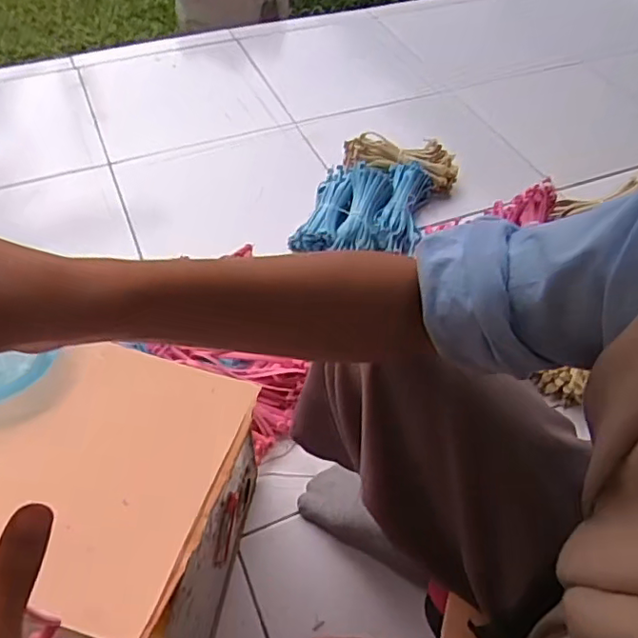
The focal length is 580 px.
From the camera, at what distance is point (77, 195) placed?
1.173 meters

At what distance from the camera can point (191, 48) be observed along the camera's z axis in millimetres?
1378

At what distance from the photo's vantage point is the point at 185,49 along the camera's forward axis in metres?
1.373

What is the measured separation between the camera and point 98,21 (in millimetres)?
1905

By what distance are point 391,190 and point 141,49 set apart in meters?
0.743

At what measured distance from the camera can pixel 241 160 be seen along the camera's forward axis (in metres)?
1.184

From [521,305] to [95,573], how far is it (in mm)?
382

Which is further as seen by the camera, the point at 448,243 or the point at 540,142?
the point at 540,142

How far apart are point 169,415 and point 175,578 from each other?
0.429ft

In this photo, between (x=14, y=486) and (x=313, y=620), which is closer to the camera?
(x=14, y=486)

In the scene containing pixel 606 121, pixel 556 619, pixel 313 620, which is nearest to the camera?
pixel 556 619

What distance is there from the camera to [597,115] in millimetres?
1337

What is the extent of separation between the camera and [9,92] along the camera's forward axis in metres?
1.250

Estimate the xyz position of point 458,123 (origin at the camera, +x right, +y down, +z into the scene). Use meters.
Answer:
(0.321, -0.451, 1.341)

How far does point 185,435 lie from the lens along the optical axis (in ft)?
1.667

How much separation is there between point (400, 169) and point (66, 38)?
1.420 metres

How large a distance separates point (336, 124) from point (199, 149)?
290mm

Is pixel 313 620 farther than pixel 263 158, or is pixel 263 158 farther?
pixel 263 158

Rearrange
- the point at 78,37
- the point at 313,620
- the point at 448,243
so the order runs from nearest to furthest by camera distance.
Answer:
the point at 448,243 < the point at 313,620 < the point at 78,37

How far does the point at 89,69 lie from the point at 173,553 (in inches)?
45.26

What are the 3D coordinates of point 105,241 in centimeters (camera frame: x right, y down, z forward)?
(-47.6, -17.3, 129.6)

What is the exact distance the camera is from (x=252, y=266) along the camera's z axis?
11.12 inches

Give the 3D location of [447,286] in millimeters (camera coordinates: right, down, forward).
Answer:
(69, -18, 312)
